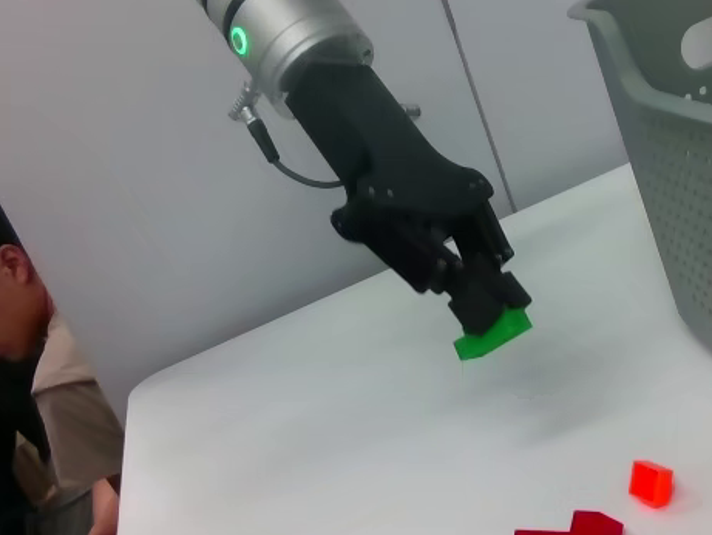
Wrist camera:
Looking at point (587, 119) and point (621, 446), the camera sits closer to point (621, 446).
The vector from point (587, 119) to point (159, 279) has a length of 40.8 centimeters.
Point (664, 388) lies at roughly 49.9 centimeters from the camera.
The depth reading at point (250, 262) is 81.9 centimeters.
